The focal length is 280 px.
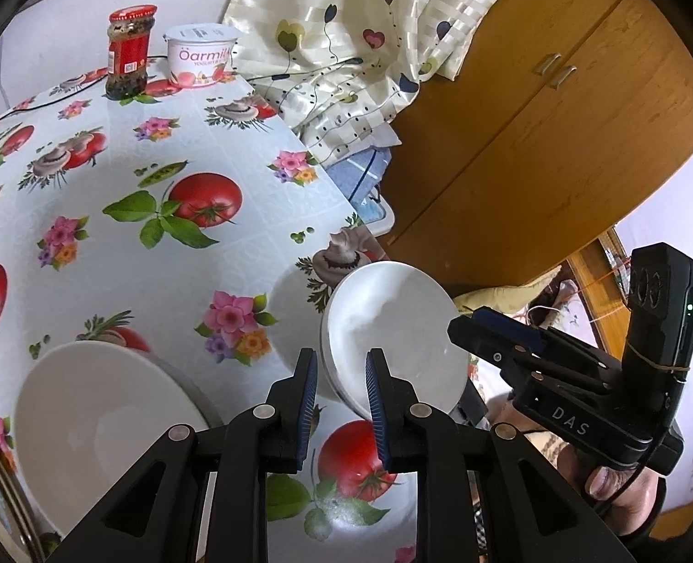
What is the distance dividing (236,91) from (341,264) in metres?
0.311

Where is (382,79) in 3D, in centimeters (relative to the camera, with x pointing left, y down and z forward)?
(-7.2, -38.9, 44.1)

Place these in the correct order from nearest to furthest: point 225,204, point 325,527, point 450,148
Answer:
point 325,527
point 225,204
point 450,148

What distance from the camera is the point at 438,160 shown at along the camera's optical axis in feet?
2.726

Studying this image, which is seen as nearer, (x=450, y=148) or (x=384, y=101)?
(x=384, y=101)

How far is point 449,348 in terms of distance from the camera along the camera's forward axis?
177 mm

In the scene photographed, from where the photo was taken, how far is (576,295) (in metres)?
0.884

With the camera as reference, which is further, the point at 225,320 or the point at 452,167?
the point at 452,167

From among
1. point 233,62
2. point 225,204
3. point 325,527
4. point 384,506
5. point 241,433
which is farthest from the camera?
point 233,62

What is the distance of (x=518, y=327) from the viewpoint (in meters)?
0.165

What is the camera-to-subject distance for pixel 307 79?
43.8cm

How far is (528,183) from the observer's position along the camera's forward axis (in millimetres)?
645

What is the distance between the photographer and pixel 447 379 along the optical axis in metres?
0.165

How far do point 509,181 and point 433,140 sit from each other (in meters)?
0.283

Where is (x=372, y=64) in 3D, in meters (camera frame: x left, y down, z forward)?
(-0.057, -0.443, 0.449)

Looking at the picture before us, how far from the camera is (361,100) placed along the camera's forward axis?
0.454 meters

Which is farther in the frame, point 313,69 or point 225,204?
point 313,69

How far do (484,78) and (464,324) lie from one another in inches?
32.38

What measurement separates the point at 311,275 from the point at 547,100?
0.784 m

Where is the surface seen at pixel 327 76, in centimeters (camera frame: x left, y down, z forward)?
(3.4, -40.5, 45.0)

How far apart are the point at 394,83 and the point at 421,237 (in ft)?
2.099

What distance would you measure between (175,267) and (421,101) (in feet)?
2.978

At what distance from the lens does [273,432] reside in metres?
0.070
